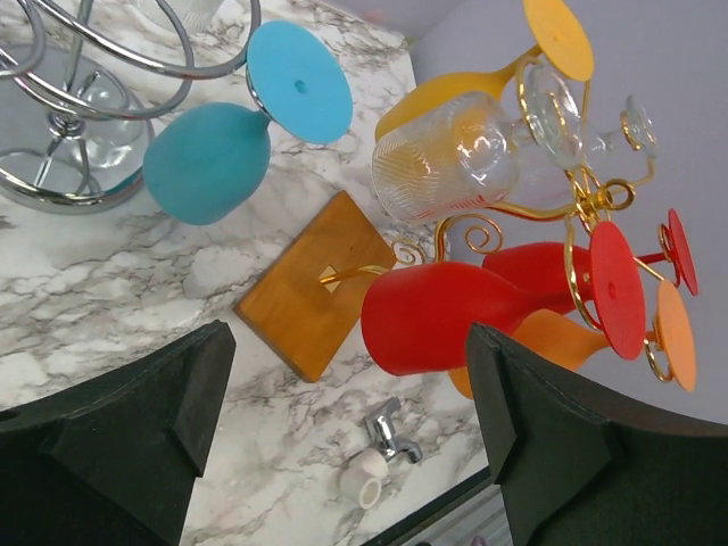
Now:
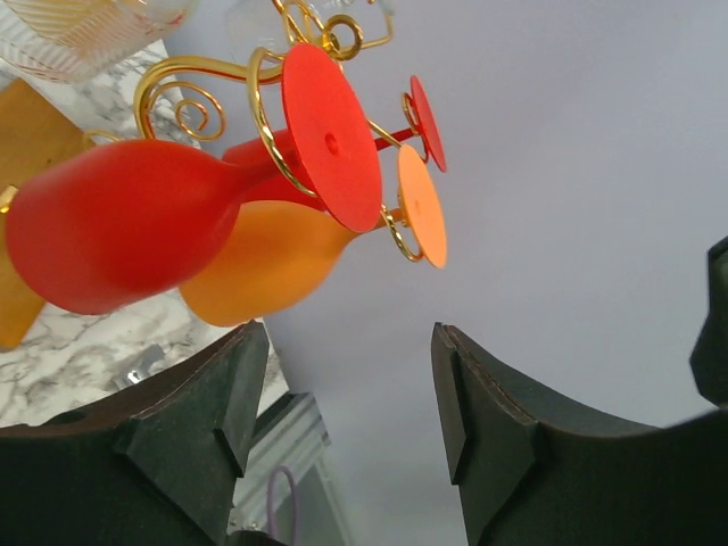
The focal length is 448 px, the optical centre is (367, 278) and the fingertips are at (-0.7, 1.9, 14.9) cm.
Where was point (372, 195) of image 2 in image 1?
[638, 328]
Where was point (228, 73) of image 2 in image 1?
[517, 213]
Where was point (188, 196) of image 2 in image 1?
[489, 309]
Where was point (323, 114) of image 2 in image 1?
[609, 270]
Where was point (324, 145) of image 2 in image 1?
[607, 292]
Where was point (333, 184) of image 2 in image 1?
[613, 323]
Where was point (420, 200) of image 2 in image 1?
[674, 327]
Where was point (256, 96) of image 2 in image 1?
[570, 257]
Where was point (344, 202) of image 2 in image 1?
[619, 336]
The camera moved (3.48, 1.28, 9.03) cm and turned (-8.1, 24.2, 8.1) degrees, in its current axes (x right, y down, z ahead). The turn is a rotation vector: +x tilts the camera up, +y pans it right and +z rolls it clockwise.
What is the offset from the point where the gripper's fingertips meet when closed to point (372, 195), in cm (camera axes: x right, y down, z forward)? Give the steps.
In image 1: (638, 328)
Lens distortion: too large to triangulate
Depth by eye ≈ 19.7 cm
Right of the camera = (x - centre x) · depth / focal length = (372 - 367) · 19.7 / 448 = 0.2 cm
Down from the camera = (y - centre y) · depth / focal length = (195 - 278) · 19.7 / 448 = -3.6 cm
From the fingertips = (right, down, depth) - fingertips = (0.2, -3.6, 19.7) - (-0.7, 1.9, 14.9) = (0.9, -5.5, 4.8) cm
Between the fingers? no
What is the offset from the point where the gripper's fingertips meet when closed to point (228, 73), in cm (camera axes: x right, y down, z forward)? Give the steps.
In image 1: (517, 213)
Lens distortion: small
With the camera's turn undone = (517, 213) rotated by (8.1, -24.2, -8.1) degrees = (309, 143)
Shift in x = 309 - 228 = 81 px
Pixels from centre = 309 - 367 = -58 px
Depth = (focal length · move right - pixels from centre · move ahead) / shift = (448 · 3.48 - (-58) · 9.03) / 81 = (1559.04 - (-523.74)) / 81 = 2082.78 / 81 = 25.7 cm
Right of the camera ≈ -8.1 cm
Down from the camera ≈ -11.9 cm
From the fingertips = (right, down, depth) - fingertips = (-8.1, -11.9, 25.7) - (-0.7, 1.9, 14.9) = (-7.4, -13.8, 10.8) cm
Between the fingers? no
